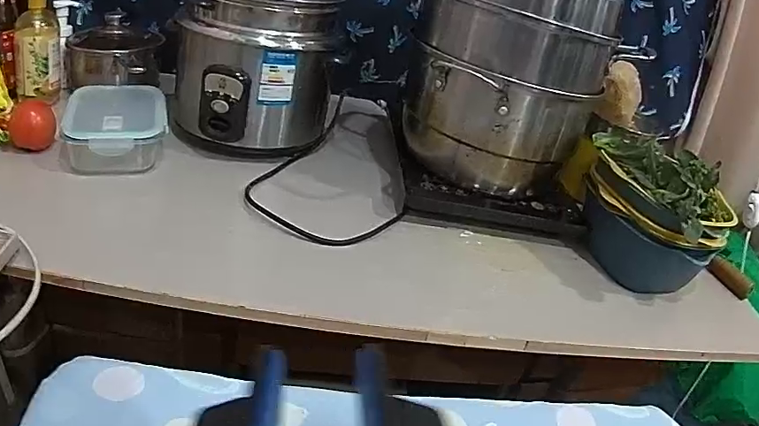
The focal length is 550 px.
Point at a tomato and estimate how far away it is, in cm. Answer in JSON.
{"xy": [30, 125], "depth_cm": 70.3}
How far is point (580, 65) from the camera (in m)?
0.62
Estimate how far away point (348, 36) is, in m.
1.01
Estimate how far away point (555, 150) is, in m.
0.70
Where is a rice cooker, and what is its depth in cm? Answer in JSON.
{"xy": [261, 37], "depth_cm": 70.4}
